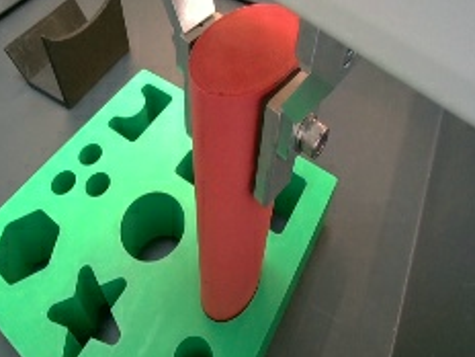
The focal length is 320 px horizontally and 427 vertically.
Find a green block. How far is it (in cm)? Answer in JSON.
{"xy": [82, 259], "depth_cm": 24.9}
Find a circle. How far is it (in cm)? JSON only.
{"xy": [154, 222], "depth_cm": 30.1}
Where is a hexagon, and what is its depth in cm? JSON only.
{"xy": [21, 245], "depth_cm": 28.2}
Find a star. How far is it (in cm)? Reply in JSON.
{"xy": [87, 304], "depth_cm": 25.3}
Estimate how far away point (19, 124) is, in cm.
39.8
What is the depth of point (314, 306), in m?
0.280
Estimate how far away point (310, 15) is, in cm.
7.6
